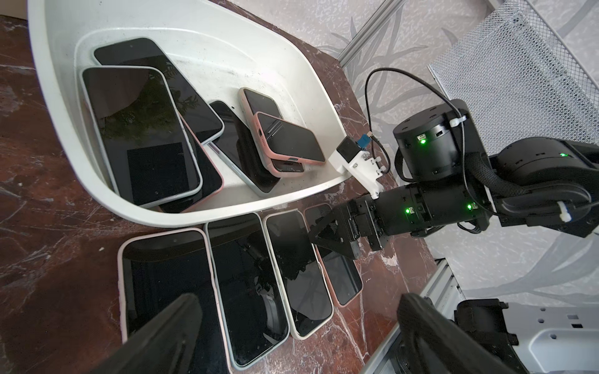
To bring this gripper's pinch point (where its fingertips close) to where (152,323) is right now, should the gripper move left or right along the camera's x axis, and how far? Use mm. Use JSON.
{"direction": "left", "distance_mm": 52}

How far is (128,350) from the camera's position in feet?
0.207

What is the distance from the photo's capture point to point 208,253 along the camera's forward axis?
22.8cm

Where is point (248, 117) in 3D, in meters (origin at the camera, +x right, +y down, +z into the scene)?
(-0.075, -0.098, 0.318)

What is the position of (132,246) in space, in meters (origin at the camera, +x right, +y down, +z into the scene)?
(-0.153, 0.052, 0.193)

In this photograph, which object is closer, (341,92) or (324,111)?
(324,111)

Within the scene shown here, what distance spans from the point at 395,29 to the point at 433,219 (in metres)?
0.693

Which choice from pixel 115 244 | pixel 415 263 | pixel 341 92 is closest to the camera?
pixel 115 244

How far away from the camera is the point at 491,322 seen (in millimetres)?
306

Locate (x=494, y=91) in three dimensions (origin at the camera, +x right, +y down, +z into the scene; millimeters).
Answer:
(482, -218, 514)

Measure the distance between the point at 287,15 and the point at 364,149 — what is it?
50.7 centimetres

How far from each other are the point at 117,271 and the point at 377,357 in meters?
0.361

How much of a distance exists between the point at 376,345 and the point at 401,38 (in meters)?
0.785

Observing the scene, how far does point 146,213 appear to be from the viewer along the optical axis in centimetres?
14.8

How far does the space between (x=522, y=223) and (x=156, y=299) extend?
34.2cm

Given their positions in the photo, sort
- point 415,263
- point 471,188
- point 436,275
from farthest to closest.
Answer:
point 436,275, point 415,263, point 471,188

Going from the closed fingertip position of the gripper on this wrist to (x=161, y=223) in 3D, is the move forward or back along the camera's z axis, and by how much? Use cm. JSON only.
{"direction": "forward", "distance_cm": 5.7}

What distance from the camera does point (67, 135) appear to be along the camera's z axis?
5.44 inches

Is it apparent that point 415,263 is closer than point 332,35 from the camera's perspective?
Yes

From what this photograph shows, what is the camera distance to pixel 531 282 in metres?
0.510

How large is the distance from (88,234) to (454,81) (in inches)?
30.61

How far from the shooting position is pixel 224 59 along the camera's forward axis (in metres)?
0.360

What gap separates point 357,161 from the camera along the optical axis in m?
0.299

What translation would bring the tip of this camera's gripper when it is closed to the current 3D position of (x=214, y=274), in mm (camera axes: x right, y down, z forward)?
(-89, 37, 128)

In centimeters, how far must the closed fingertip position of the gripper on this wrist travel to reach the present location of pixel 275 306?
17.9

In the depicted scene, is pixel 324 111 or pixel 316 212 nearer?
pixel 316 212

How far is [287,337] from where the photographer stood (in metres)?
0.245
